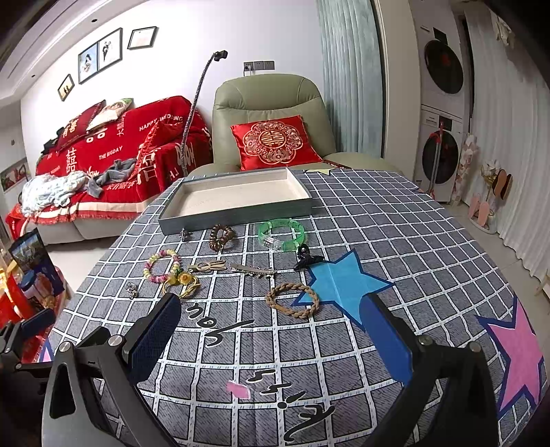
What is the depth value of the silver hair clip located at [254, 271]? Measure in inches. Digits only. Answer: 10.9
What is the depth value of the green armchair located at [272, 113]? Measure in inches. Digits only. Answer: 46.3
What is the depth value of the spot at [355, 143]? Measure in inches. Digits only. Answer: 46.0
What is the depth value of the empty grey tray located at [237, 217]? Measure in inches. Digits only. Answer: 14.9
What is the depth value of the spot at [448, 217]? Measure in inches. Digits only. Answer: 14.1
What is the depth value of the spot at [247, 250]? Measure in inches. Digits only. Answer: 12.7
